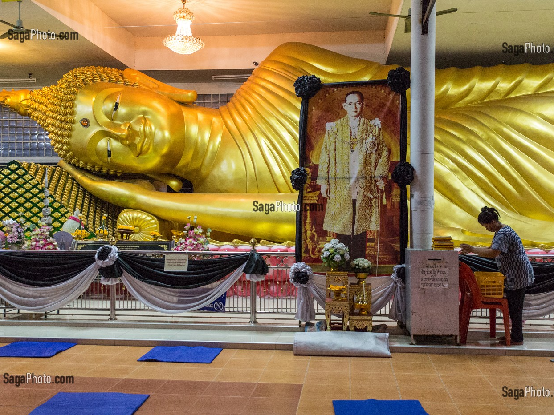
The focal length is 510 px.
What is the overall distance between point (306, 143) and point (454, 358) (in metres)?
2.31

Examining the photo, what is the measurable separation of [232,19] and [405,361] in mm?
6194

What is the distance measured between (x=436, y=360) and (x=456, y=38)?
5252mm

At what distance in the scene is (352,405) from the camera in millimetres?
2804

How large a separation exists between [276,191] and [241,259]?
2.72m

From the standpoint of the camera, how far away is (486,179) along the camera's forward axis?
680 centimetres

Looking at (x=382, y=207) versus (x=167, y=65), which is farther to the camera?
(x=167, y=65)

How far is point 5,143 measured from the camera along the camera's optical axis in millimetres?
9610

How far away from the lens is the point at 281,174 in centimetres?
729

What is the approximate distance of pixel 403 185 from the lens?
4.54 meters

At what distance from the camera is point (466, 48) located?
770 centimetres

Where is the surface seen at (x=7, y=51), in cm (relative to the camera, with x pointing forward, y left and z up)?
(813, 427, 247)

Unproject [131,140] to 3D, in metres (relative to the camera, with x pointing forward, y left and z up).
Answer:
(7.42, 2.12, 0.98)

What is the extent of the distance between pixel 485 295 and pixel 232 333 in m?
2.20

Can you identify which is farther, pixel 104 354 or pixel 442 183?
pixel 442 183

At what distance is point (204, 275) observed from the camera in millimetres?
4781

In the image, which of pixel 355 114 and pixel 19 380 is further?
pixel 355 114

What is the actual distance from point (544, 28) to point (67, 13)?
6646 mm

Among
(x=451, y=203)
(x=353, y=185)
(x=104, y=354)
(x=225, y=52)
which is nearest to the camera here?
(x=104, y=354)

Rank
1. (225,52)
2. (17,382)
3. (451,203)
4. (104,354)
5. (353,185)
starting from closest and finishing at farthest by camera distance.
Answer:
(17,382)
(104,354)
(353,185)
(451,203)
(225,52)

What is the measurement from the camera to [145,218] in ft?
24.2

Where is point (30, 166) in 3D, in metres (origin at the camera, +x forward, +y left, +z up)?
(8.16, 3.91, 0.66)

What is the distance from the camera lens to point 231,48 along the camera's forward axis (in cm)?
860
